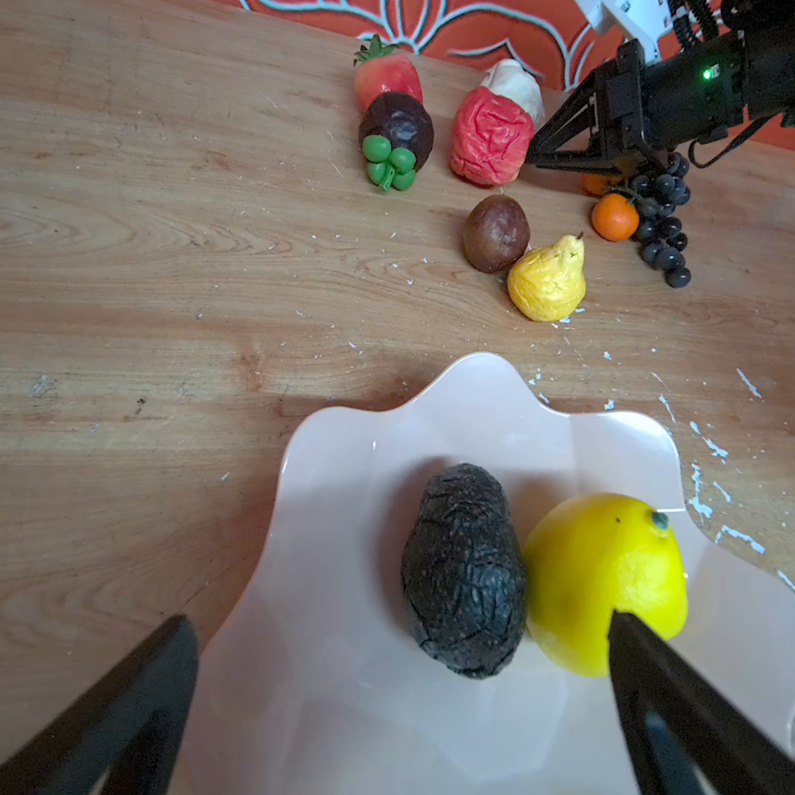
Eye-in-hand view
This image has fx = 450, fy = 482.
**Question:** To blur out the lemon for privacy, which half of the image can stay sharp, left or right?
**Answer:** left

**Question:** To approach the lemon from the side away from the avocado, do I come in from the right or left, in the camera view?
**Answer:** right

